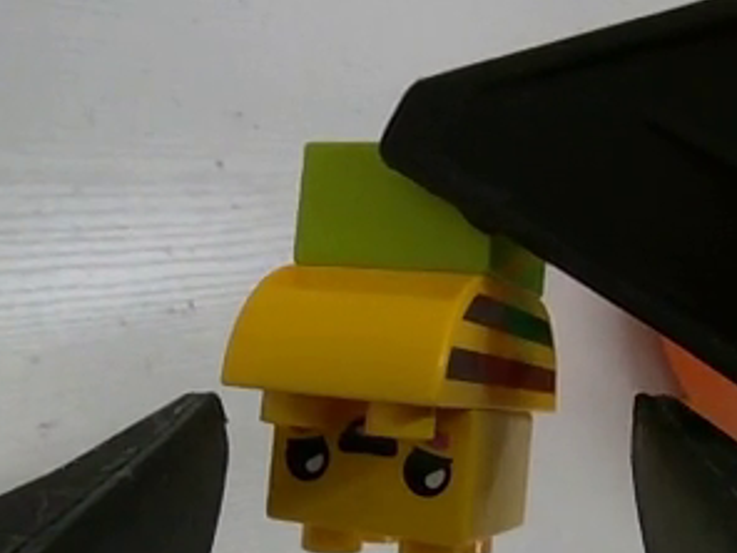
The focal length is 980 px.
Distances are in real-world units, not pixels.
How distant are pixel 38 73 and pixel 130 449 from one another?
0.224m

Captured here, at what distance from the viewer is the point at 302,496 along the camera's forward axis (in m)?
0.136

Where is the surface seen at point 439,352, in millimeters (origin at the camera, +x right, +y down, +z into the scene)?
(9, 10, 121)

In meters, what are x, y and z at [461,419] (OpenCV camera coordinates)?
(0.013, 0.019, 0.129)

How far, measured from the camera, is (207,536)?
0.143 meters

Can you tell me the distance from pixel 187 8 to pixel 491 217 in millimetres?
245

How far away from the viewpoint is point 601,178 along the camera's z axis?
12.6 centimetres

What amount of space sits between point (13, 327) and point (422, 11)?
0.685 feet

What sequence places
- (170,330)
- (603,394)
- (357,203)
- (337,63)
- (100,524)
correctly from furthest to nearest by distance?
1. (603,394)
2. (337,63)
3. (170,330)
4. (357,203)
5. (100,524)

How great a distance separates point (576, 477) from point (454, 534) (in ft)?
0.917

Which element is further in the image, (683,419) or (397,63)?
(397,63)

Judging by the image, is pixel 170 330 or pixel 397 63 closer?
pixel 170 330

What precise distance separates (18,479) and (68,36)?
5.51 inches

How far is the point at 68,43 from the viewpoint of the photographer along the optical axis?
32.3cm

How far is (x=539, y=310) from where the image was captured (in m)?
0.148

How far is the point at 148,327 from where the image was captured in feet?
1.032

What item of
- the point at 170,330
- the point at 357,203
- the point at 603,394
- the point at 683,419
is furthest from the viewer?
the point at 603,394

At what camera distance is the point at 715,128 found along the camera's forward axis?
0.121 m

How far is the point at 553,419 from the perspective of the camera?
39.3 cm

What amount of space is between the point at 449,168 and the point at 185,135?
0.716 ft

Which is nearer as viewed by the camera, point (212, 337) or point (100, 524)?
point (100, 524)

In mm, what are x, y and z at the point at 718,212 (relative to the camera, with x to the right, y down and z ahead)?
(44, -8, 120)

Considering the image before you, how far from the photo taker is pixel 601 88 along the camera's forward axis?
126mm
